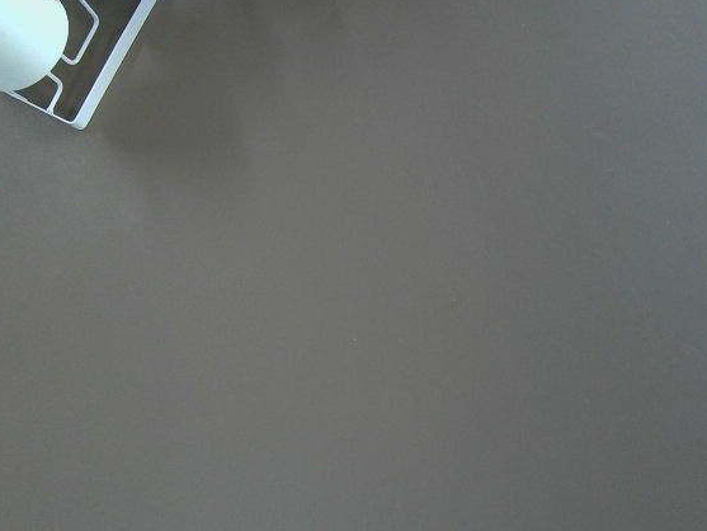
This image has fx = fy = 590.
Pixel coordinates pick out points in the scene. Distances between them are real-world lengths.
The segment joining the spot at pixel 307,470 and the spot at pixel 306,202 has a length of one hundred ninety-four millimetres.
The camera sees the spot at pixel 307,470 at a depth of four hundred nineteen millimetres.
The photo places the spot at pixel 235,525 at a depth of four hundred twenty millimetres.
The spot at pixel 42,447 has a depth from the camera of four hundred forty-four millimetres.
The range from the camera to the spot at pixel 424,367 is four hundred nineteen millimetres.
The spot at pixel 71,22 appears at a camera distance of four hundred fifty-eight millimetres.
